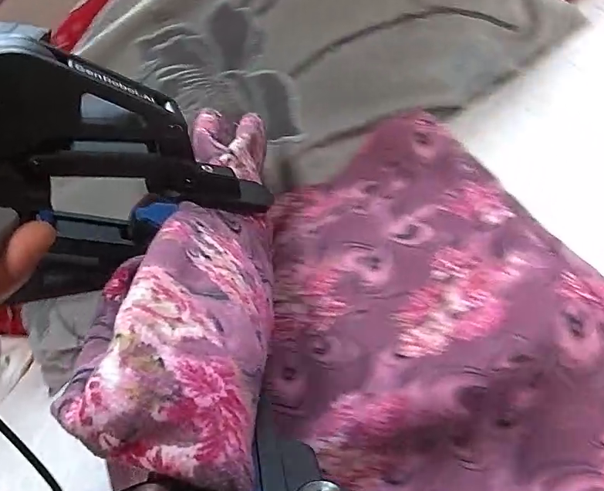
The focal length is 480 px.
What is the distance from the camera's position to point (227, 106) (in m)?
0.36

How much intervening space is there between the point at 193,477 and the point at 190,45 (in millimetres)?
350

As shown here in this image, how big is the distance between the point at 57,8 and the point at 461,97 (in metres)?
0.66

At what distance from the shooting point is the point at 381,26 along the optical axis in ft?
1.05

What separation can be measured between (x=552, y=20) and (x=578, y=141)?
0.453ft

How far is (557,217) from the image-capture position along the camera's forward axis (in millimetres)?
224

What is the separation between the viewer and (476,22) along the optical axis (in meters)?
0.31

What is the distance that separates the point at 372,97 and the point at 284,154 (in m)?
0.08

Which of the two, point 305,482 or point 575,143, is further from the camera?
point 575,143

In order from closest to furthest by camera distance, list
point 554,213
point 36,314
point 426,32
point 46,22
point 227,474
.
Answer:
1. point 227,474
2. point 554,213
3. point 426,32
4. point 36,314
5. point 46,22

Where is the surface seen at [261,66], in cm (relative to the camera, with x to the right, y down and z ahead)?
(-2.7, -13.8, 34.6)

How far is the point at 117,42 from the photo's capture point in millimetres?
362

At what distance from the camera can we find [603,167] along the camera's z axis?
0.721 feet

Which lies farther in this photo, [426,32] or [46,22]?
[46,22]

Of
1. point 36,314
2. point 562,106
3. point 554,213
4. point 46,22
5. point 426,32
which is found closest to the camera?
point 554,213

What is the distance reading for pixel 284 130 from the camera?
0.35m

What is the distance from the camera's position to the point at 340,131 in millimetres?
346

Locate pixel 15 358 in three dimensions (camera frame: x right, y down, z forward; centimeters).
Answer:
(-44.8, 17.8, 63.5)

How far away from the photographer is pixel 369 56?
328mm

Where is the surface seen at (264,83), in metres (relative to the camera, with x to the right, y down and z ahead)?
(-0.025, -0.124, 0.348)

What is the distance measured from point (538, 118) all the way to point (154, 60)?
0.980 feet

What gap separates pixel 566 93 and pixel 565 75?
0.02 meters
